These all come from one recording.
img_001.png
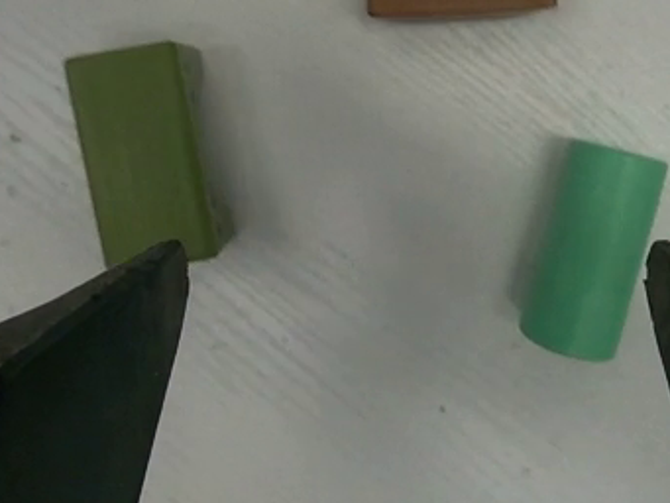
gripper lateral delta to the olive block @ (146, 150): Left: 2.8 inches.
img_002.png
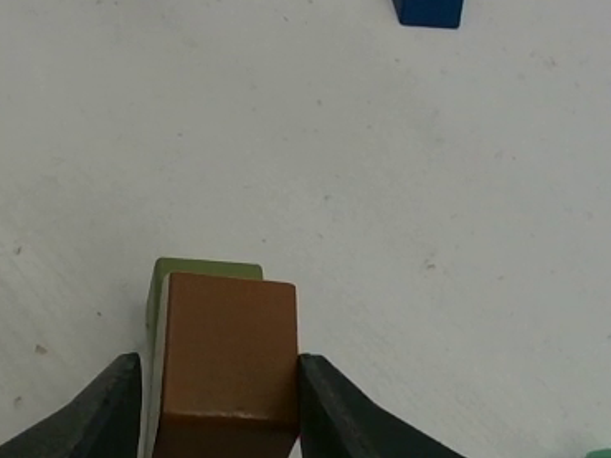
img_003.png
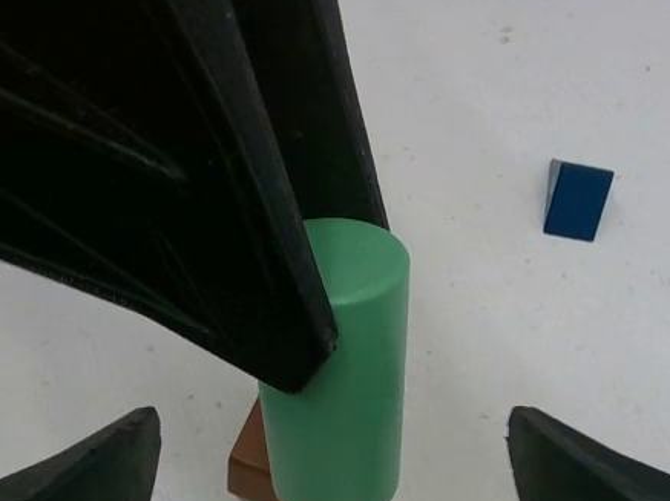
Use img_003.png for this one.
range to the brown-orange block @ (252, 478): 9.8 inches.
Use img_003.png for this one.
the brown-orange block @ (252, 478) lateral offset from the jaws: Left: 1.4 inches.
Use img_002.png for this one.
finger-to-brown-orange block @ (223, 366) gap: 0.3 inches.
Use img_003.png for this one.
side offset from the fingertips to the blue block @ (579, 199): Right: 5.4 inches.
